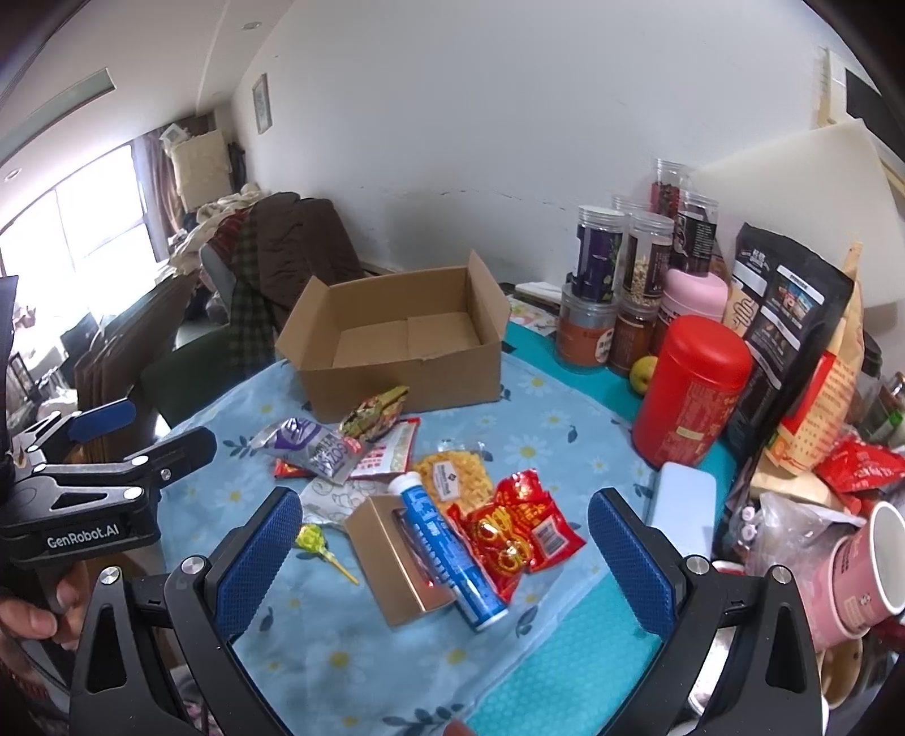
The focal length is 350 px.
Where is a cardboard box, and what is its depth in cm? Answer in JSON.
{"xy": [425, 330], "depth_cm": 56.5}
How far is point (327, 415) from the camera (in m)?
0.41
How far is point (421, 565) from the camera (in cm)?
23.3
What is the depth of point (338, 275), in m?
1.03
